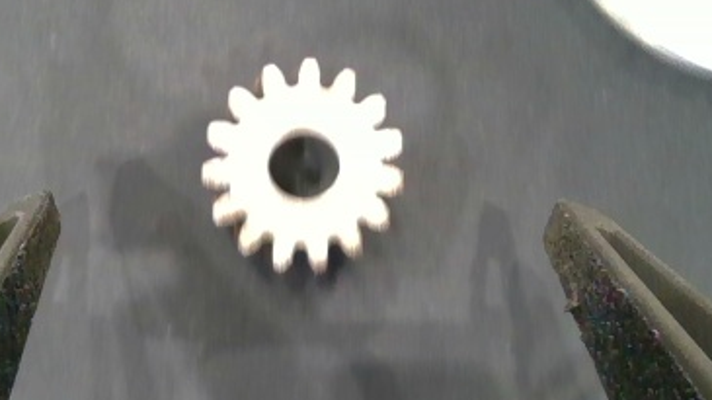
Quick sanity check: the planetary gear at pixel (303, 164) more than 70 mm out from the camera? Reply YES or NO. YES
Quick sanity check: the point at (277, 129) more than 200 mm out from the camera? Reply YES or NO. NO
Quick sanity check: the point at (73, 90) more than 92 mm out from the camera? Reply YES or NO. YES
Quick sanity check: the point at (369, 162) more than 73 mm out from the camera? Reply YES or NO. YES
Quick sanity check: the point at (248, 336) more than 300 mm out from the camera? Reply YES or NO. NO
